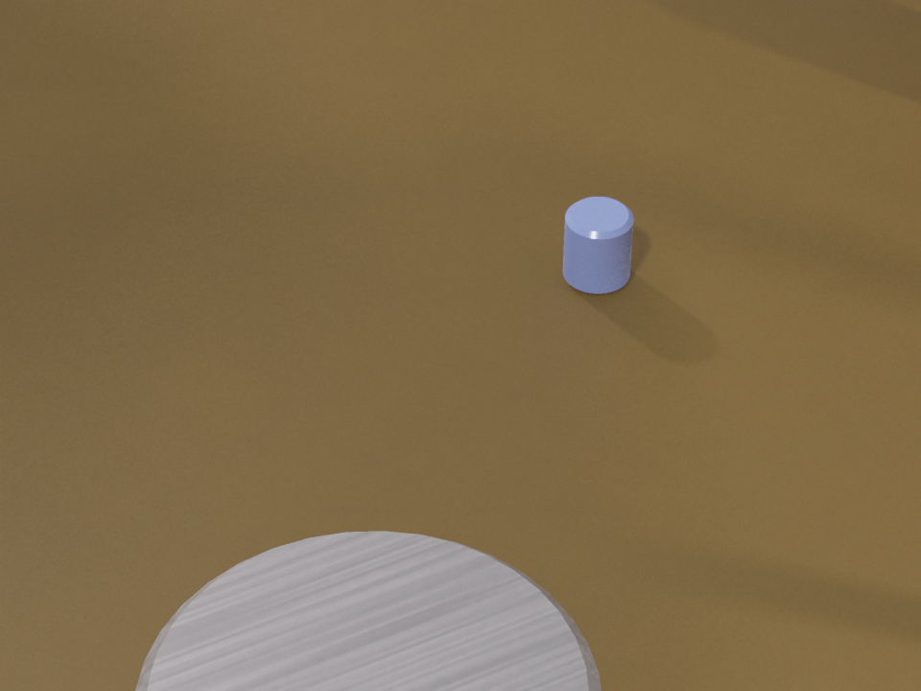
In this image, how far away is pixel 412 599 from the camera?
1.100 feet

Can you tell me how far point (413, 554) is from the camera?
1.123 feet

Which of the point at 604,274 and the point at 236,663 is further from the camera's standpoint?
the point at 604,274

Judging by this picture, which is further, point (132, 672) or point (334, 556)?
point (132, 672)

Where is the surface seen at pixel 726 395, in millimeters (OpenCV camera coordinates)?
(68, 13, 587)

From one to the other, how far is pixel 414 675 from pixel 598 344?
28.5cm

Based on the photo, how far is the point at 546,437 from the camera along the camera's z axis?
0.575 meters

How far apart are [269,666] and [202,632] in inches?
0.46

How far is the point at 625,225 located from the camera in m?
0.607

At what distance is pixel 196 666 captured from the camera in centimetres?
32.5

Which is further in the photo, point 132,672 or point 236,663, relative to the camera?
point 132,672

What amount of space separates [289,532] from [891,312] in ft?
0.580

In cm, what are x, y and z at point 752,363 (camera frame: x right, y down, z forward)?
(7.6, 0.5, 59.7)

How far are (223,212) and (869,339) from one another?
0.599 feet

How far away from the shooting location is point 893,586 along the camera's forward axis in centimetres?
53.6

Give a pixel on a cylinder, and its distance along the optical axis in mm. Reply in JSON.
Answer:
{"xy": [598, 245], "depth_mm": 605}

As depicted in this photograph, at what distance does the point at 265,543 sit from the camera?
0.546 metres

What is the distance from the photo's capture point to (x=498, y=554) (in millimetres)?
544
